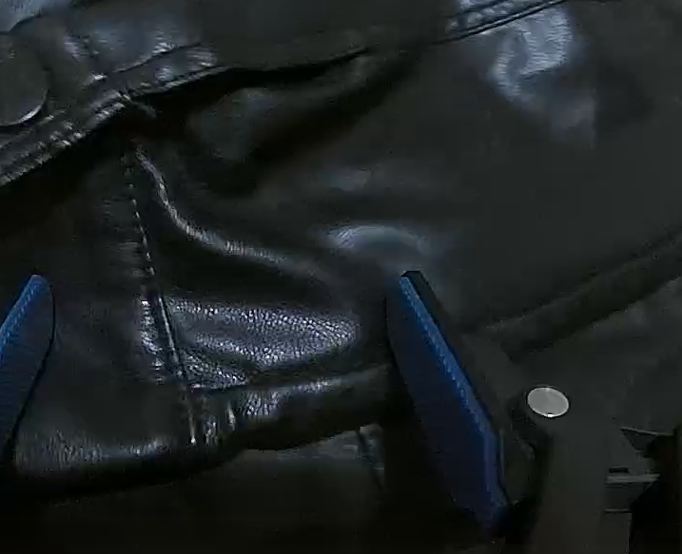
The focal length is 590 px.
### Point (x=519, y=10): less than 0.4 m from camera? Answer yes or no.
yes

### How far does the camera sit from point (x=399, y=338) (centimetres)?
about 11.7 cm

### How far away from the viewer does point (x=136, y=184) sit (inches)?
about 4.3 in

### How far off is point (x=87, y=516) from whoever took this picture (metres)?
about 0.098 m

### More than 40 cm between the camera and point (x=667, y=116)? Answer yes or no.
no

